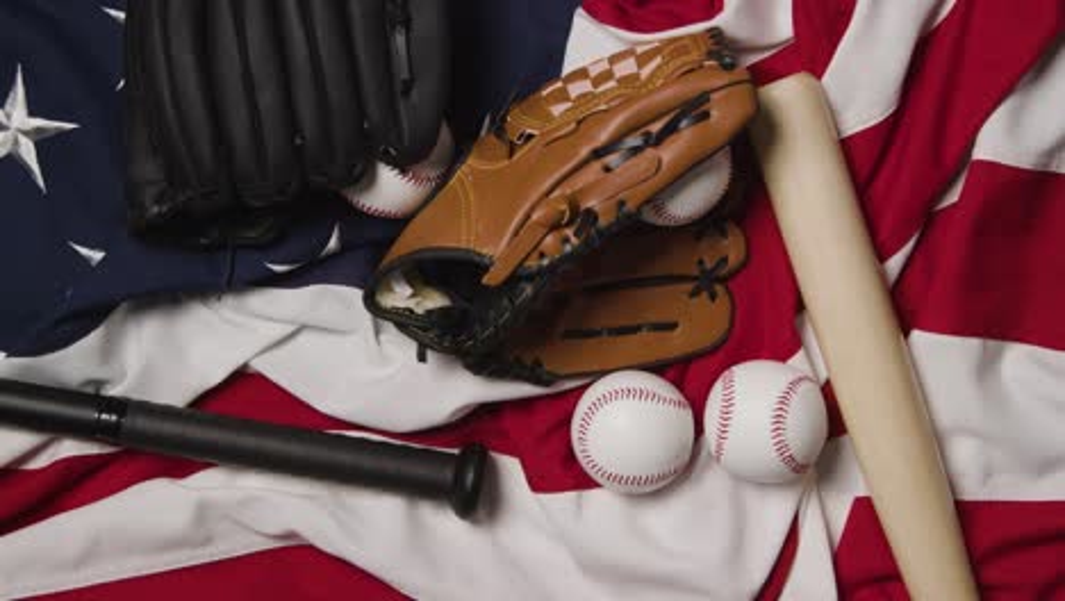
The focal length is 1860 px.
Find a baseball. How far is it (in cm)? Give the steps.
Position in the image: (633, 431)
Edge pixels: (588, 390), (679, 472)
Size in the image = sqrt((679 - 588)^2 + (472 - 390)^2) = 122 px
Actual size ≈ 7.3 cm
Distance from the camera = focal length * actual size / size in the image = 1860 * 7.3 / 122 = 111.3 cm
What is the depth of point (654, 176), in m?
1.059
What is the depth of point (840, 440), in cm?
115.1
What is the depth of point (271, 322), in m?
1.205
